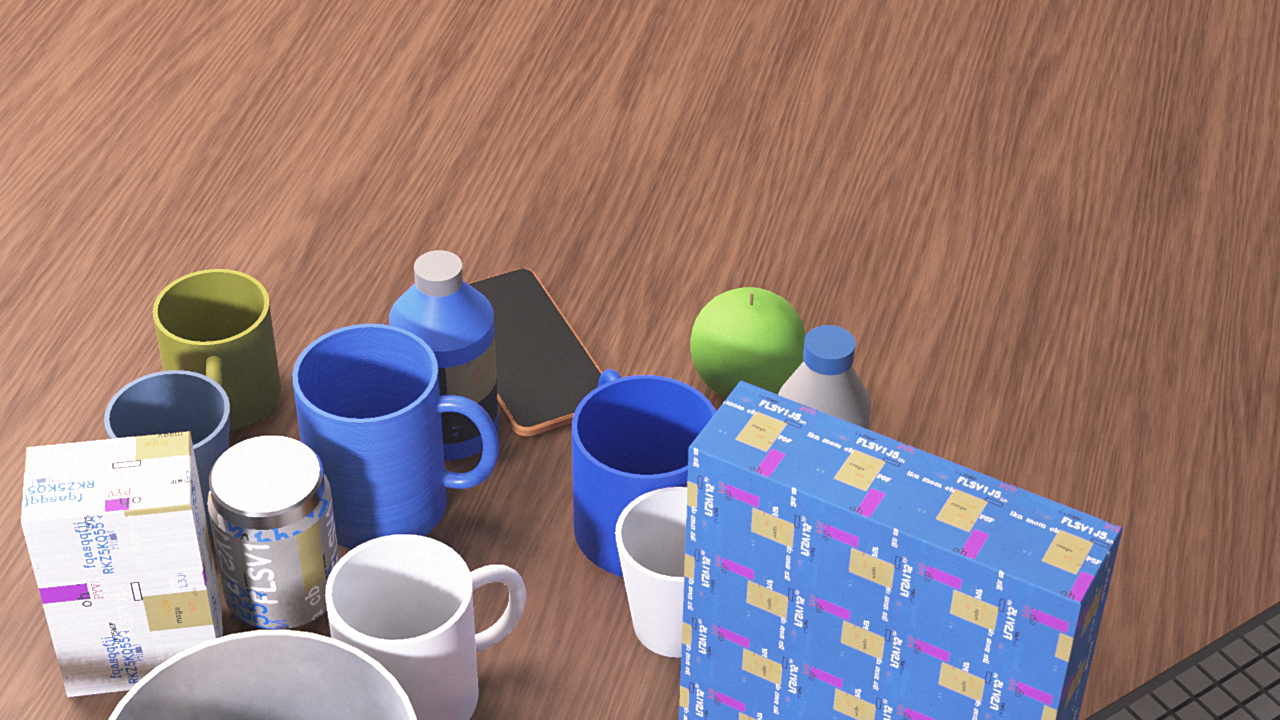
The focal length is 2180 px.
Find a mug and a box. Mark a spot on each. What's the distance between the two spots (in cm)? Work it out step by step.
Mug: pixel (388, 451), depth ≈ 132.3 cm
Box: pixel (120, 556), depth ≈ 121.8 cm
Difference across the image ≈ 14.8 cm
Depth difference = 132.3 − 121.8 = 10.5 cm
Total distance = √(difference across the image² + depth difference²) = √(14.8² + 10.5²) = 18.1 cm
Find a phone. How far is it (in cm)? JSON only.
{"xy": [535, 354], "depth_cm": 150.4}
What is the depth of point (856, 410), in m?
1.303
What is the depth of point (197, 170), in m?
1.665
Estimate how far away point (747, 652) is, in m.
1.137
